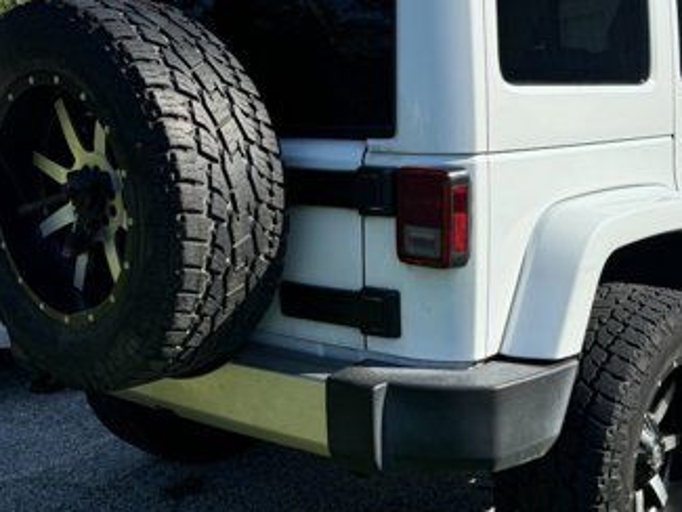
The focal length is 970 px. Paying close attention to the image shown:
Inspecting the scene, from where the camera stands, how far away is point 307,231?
2.45 metres

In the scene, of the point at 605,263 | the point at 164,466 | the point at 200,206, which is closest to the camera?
the point at 200,206

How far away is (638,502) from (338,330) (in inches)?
38.1

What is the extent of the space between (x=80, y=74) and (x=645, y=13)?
160 cm

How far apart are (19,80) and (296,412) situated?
104 cm

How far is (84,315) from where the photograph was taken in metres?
2.35

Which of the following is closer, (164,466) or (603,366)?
(603,366)

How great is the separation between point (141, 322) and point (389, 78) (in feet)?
2.61

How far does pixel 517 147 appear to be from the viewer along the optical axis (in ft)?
7.54

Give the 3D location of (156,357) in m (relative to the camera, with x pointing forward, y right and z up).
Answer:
(2.22, -0.41, -0.23)

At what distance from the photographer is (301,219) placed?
2460 millimetres

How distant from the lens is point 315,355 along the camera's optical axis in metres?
2.47

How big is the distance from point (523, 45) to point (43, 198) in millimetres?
1271

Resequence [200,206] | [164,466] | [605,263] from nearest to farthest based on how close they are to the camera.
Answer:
[200,206] < [605,263] < [164,466]

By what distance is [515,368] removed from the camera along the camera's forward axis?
2261mm

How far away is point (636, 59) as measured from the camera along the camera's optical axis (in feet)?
9.04

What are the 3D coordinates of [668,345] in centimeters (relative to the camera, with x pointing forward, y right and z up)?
(248, 85, -23)

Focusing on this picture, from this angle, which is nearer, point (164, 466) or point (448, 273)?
point (448, 273)

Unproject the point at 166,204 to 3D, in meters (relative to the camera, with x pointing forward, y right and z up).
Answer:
(2.11, -0.37, 0.11)

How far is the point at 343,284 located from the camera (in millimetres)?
2397

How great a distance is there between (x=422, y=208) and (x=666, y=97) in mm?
1090

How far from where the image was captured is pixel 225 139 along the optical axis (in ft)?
7.24

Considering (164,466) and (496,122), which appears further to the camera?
(164,466)
